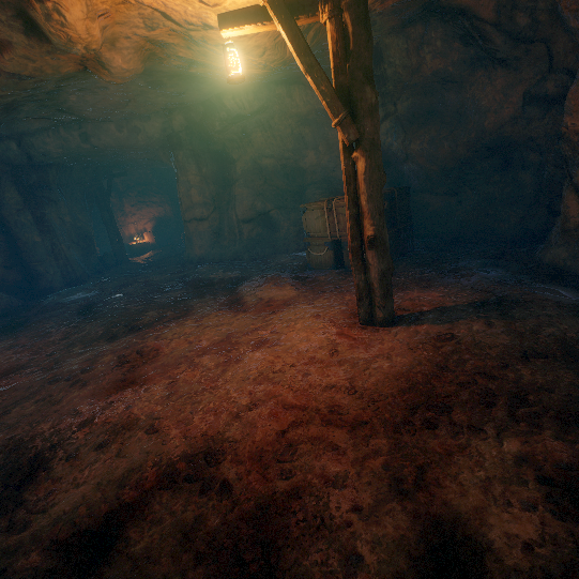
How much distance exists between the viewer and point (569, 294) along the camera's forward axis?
503 cm

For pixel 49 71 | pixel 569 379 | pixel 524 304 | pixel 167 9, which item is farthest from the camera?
pixel 49 71

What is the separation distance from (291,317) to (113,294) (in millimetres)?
7135

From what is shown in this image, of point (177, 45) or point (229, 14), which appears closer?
point (229, 14)

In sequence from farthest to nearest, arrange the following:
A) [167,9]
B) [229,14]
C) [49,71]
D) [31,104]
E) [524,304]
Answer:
1. [31,104]
2. [49,71]
3. [167,9]
4. [524,304]
5. [229,14]

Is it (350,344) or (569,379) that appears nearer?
(569,379)

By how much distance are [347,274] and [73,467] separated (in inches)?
251

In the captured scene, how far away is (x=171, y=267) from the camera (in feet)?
44.8

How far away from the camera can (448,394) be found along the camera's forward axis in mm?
3325

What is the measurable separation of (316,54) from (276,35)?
315 cm

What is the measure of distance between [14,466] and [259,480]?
2642 mm

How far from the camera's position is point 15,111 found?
9.22 meters

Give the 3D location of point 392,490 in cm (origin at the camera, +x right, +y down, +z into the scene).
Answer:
(75, 147, 240)

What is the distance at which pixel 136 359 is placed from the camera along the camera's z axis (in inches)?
207

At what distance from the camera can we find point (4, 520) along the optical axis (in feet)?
9.18

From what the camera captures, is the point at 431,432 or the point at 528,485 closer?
the point at 528,485

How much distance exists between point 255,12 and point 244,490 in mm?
5086

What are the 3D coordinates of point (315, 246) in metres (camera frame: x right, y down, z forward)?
(0.68, -1.09, 9.04)

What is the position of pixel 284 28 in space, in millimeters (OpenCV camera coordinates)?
(-57, -2967, 4094)

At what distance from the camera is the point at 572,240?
19.5 feet

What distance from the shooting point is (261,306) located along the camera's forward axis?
6986 millimetres

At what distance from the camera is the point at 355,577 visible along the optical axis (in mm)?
1925

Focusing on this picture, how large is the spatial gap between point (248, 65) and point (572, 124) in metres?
5.80
